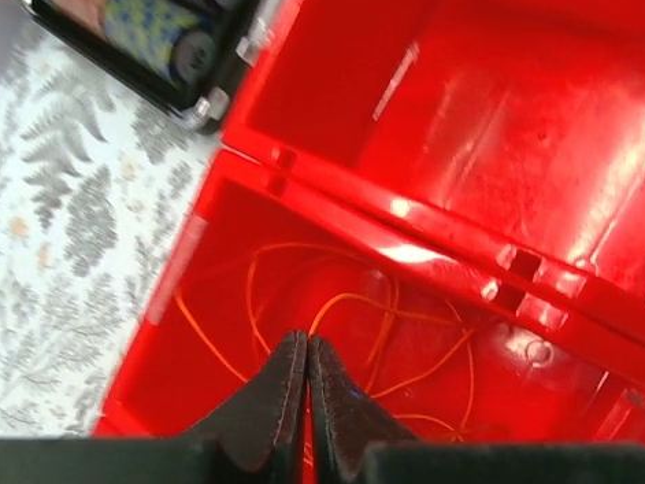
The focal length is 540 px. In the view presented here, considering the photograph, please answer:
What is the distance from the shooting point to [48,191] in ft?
1.280

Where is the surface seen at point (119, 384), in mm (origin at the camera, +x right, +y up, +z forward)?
(-82, -57, 211)

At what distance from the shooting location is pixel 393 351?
0.239m

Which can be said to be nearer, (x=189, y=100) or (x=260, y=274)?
(x=260, y=274)

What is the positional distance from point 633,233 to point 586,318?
0.082 metres

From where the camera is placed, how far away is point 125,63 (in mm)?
318

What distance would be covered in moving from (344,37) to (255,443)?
0.189 meters

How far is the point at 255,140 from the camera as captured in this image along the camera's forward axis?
0.200m

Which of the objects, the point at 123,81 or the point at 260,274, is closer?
the point at 260,274

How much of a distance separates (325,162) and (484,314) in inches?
3.78

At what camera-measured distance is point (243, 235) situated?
0.723ft

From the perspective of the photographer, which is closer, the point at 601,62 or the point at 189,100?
the point at 601,62

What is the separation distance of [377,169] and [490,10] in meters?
0.084

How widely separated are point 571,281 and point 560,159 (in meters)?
0.097

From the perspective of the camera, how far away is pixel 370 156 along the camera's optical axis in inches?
10.36

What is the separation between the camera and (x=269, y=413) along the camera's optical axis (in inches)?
3.43

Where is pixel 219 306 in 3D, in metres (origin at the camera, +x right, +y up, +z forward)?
(-0.044, -0.028, 0.229)

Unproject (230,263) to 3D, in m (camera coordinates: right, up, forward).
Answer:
(-0.038, -0.009, 0.221)

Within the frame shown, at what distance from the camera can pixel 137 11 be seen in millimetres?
298

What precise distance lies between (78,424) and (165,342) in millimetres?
170

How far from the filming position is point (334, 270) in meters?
0.261

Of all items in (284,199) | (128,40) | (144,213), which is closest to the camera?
(284,199)

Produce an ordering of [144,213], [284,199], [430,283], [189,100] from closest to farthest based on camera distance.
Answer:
1. [430,283]
2. [284,199]
3. [189,100]
4. [144,213]
